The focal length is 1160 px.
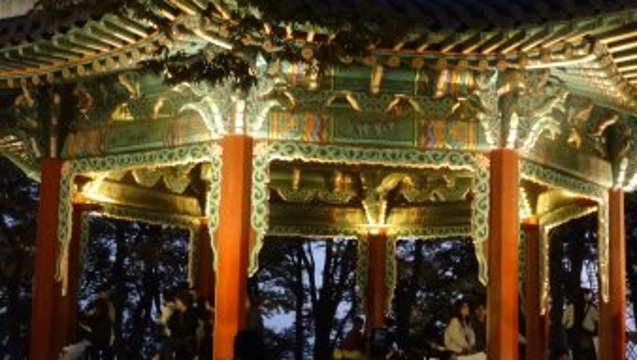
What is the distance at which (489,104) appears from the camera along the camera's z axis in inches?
552

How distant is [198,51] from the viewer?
42.9 feet

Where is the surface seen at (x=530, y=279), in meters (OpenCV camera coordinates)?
(3.38, 1.59, 18.47)

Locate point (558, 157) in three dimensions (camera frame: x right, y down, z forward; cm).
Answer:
(314, -29, 1522)

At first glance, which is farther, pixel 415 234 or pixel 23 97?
pixel 415 234

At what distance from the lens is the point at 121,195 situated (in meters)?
18.2

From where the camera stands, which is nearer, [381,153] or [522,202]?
[381,153]

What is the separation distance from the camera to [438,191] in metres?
19.6

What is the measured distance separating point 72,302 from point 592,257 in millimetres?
15073

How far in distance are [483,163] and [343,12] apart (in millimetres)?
3276

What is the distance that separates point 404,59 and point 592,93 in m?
3.10

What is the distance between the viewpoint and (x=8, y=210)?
27693 millimetres

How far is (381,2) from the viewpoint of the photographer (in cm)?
1300

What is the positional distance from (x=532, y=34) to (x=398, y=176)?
679cm

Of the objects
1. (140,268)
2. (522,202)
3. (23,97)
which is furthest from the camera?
(140,268)

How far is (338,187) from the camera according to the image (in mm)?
19666

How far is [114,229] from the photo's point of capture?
3041cm

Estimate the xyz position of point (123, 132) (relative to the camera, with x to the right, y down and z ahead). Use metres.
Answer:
(-2.51, -0.61, 14.96)

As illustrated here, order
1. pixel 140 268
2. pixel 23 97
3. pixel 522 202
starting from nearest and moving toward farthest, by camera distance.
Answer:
1. pixel 23 97
2. pixel 522 202
3. pixel 140 268

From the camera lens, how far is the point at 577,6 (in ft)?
40.3

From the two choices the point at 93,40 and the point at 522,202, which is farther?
the point at 522,202

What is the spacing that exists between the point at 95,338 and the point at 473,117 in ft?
20.2

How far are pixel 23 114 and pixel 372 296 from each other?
7132mm
